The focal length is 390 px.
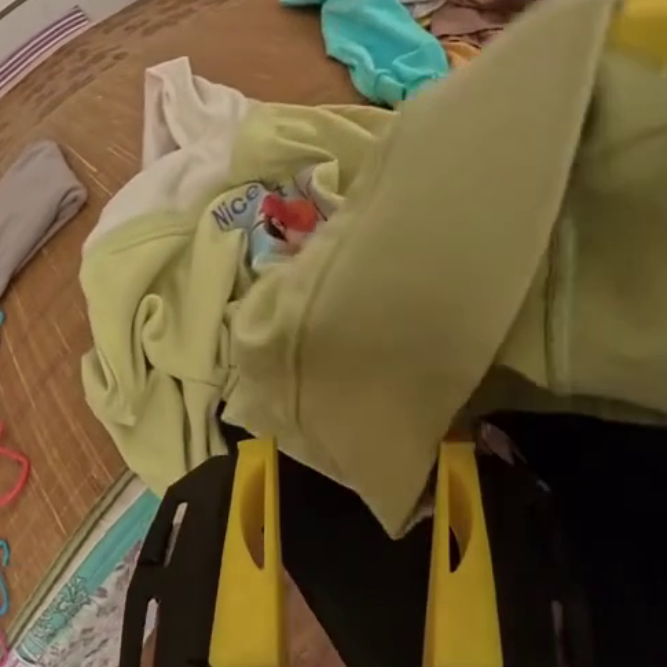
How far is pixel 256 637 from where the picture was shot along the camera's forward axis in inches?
2.17

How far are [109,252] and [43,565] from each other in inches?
12.73

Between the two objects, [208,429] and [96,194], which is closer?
[208,429]

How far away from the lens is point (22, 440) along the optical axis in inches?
14.35

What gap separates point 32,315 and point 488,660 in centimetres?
59.8

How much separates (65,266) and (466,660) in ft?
1.963

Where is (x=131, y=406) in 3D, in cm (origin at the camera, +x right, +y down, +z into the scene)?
(-15.9, 4.9, 28.1)

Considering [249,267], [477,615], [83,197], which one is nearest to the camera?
[477,615]

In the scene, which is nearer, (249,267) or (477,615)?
(477,615)

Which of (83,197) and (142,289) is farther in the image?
(83,197)

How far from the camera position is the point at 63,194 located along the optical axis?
19.51 inches

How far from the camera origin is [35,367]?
40.5cm

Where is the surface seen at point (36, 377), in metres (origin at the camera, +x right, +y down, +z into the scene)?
(-0.361, 0.029, 0.398)

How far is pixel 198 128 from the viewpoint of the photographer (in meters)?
0.423

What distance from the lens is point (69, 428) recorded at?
0.355 m

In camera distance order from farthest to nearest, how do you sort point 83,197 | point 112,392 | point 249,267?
point 83,197
point 249,267
point 112,392

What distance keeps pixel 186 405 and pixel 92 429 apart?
144 mm

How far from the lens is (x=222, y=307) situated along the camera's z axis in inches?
12.51

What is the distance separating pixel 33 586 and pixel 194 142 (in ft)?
1.699

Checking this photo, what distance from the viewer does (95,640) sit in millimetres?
351

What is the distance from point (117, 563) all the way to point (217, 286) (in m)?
0.296

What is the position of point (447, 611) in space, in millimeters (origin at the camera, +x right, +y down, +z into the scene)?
(21, 51, 58)

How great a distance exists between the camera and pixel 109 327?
284mm
